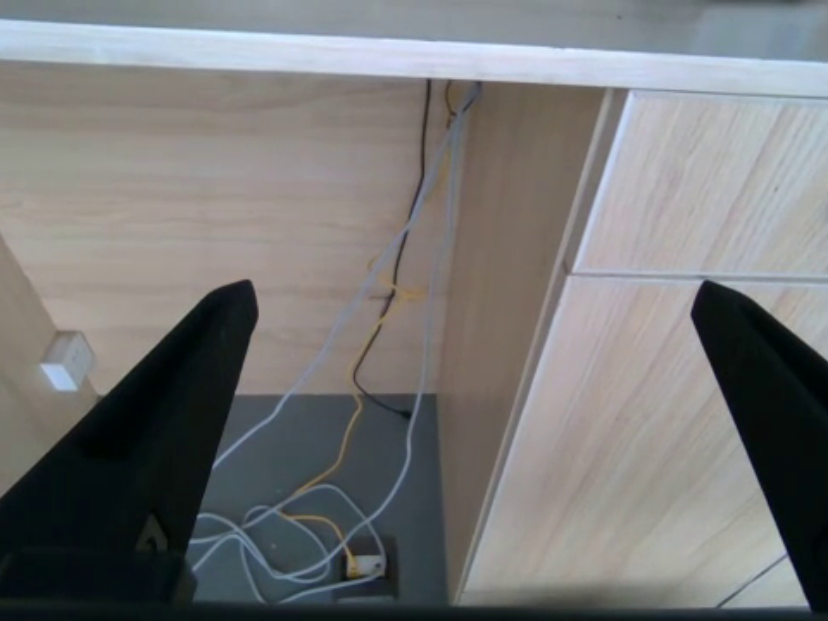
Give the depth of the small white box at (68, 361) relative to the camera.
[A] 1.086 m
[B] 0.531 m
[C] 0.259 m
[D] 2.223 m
[A] 1.086 m
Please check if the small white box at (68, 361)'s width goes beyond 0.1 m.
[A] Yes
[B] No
[B] No
